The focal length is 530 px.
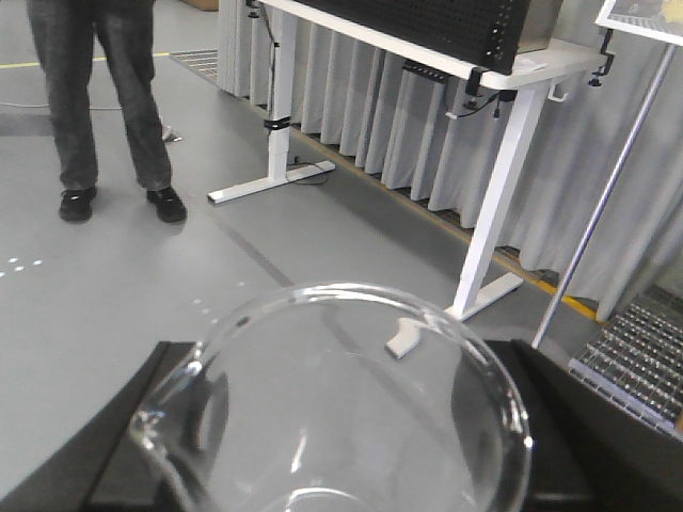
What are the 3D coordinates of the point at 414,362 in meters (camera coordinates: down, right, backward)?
(0.025, 0.015, -0.106)

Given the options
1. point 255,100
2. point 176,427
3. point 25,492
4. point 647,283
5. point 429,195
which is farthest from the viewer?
point 255,100

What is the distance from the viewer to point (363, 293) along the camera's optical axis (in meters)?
0.11

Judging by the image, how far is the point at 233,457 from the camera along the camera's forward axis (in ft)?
0.33

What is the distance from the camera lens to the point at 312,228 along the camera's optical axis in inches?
80.97

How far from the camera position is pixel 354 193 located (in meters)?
2.33

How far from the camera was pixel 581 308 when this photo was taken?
6.062 feet

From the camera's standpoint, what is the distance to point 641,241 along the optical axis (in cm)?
165.7

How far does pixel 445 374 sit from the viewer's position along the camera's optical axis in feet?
0.35

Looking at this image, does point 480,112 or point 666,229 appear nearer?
point 666,229

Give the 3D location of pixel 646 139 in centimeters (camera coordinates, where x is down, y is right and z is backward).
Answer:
(-29.8, 92.2, -160.4)

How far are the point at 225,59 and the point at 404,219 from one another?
1589 mm

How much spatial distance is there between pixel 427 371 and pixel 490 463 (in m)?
0.02

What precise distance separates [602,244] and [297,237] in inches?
41.87

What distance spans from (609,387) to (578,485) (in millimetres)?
1379

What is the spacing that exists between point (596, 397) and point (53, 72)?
1.90 metres

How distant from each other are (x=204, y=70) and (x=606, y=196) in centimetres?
286.7

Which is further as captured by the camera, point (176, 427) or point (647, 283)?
point (647, 283)

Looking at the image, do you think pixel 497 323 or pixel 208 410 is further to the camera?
pixel 497 323

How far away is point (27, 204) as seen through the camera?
6.427ft

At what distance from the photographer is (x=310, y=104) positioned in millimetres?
2685

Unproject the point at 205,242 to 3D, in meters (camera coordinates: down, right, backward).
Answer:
(0.017, -0.482, -1.897)

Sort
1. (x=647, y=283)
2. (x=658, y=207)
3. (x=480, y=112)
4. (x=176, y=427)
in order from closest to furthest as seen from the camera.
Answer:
(x=176, y=427)
(x=658, y=207)
(x=647, y=283)
(x=480, y=112)
